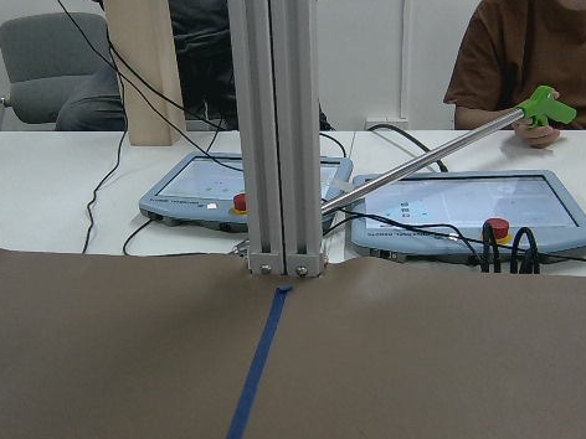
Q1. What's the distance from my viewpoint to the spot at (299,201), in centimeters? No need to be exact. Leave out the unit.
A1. 48

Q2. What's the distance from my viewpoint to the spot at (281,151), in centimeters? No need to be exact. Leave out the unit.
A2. 46

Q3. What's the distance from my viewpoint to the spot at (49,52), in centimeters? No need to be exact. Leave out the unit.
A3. 232

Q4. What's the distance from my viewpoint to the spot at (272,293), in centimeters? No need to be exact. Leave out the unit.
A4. 49

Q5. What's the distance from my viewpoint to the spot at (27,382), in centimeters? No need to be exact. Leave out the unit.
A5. 42

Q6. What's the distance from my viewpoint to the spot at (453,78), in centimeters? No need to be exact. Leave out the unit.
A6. 139

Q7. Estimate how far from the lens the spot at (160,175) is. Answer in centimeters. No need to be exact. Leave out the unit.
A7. 104

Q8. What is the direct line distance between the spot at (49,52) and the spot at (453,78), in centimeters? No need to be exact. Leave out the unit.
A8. 170

